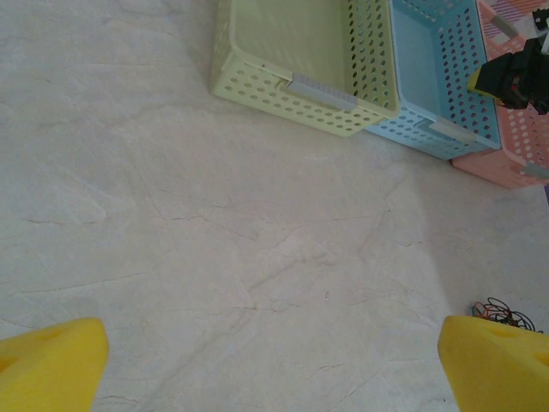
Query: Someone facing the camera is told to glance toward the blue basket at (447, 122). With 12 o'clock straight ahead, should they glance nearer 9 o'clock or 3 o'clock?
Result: 9 o'clock
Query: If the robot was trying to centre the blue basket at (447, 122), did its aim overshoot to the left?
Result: yes
